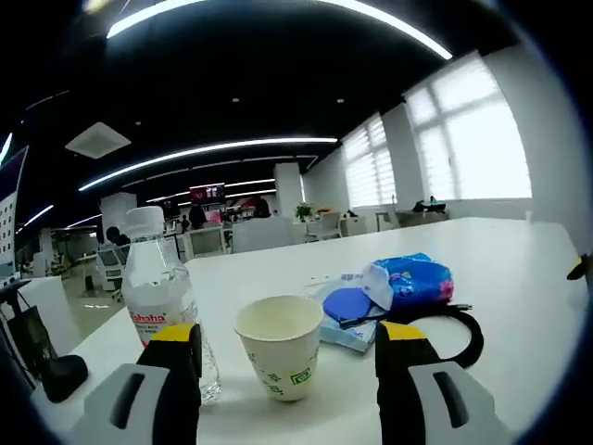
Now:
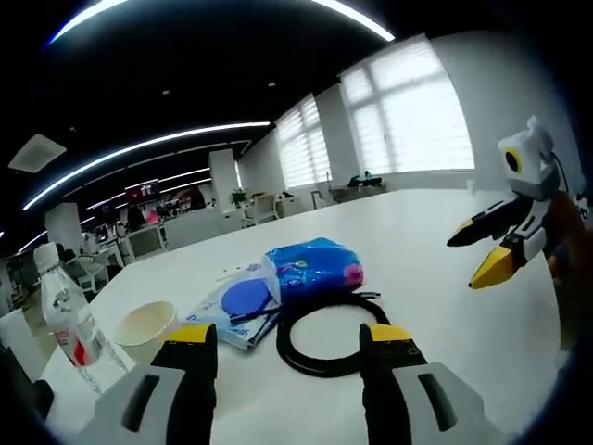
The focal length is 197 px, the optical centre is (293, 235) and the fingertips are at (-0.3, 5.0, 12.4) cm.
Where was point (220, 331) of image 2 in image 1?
[334, 333]
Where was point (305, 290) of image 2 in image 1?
[412, 299]
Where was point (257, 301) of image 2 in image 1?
[361, 308]
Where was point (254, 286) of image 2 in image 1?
[354, 294]
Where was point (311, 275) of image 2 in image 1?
[417, 286]
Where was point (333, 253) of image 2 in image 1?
[432, 267]
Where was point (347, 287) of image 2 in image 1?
[441, 301]
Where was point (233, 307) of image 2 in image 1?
[339, 311]
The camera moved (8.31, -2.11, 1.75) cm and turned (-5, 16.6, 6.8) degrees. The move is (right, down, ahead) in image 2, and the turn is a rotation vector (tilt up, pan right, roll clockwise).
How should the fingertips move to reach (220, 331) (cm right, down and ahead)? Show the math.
In image 1: (334, 333)
Lens distortion: too large to triangulate
Depth by eye ≈ 19.9 cm
Right of the camera ≈ -8.6 cm
Down from the camera ≈ 11.2 cm
From the fingertips = (right, down, depth) - fingertips = (-8.6, 11.2, 19.9) - (-0.3, 5.0, 12.4) = (-8.3, 6.2, 7.5) cm
Would the fingertips close on that exact spot? no
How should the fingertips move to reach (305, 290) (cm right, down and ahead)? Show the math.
In image 1: (412, 299)
Lens distortion: too large to triangulate
Depth by eye ≈ 24.8 cm
Right of the camera ≈ 1.5 cm
Down from the camera ≈ 7.2 cm
From the fingertips = (right, down, depth) - fingertips = (1.5, 7.2, 24.8) - (-0.3, 5.0, 12.4) = (1.8, 2.2, 12.4) cm
Would the fingertips close on that exact spot? no
